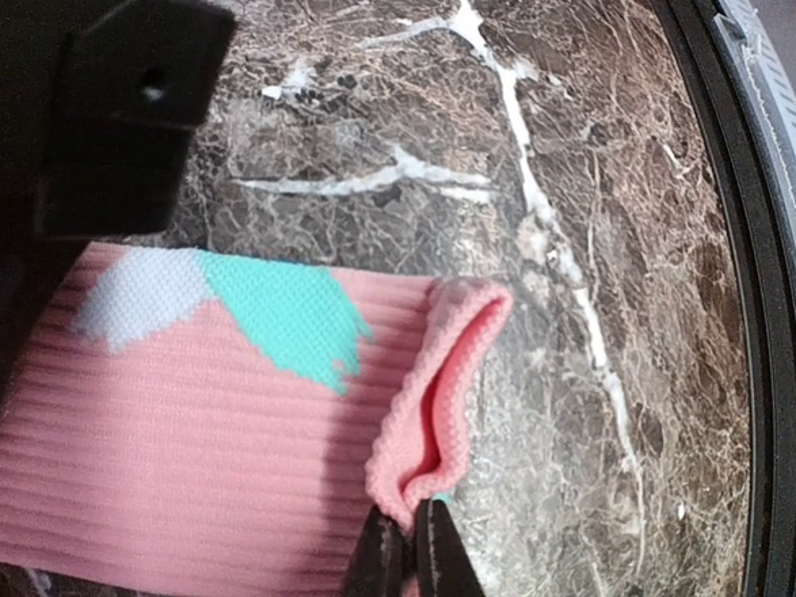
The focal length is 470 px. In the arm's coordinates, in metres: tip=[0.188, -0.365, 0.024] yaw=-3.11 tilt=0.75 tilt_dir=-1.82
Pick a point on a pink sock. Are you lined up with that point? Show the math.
Pink sock: at (174, 453)
Spot straight below the gripper: (397, 509)
Error right in the image ≈ -0.052 m
Error up in the image ≈ 0.014 m
Image right, in the arm's axes = (cos(yaw), sin(yaw)) = (cos(-3.11), sin(-3.11)) = (-1.000, -0.032)
Image up, in the arm's axes = (-sin(yaw), cos(yaw)) = (0.032, -1.000)
Move = error right × image right + error up × image up = -0.052 × (-1.000, -0.032) + 0.014 × (0.032, -1.000) = (0.052, -0.012) m
New position = tip + move = (0.188, -0.365) + (0.052, -0.012) = (0.240, -0.377) m
Distance to move = √(0.052² + (-0.012)²) = 0.053 m
Lined up (within 0.02 m)? 0.053 ≥ 0.02, so no
